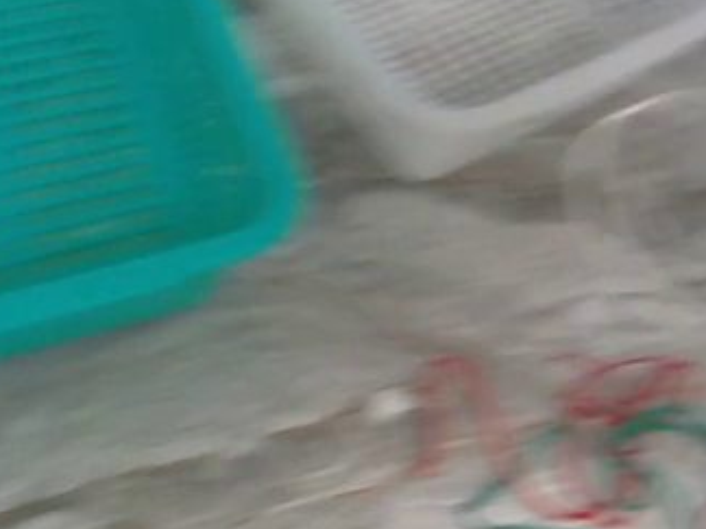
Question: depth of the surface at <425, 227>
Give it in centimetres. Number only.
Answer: 49.4

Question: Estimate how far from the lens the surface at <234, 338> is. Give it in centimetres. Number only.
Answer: 44.4

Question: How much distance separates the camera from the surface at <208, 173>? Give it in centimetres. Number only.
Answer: 44.3

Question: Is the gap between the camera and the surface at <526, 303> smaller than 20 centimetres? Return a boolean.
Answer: false

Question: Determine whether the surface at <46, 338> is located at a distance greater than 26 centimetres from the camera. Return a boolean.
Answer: true

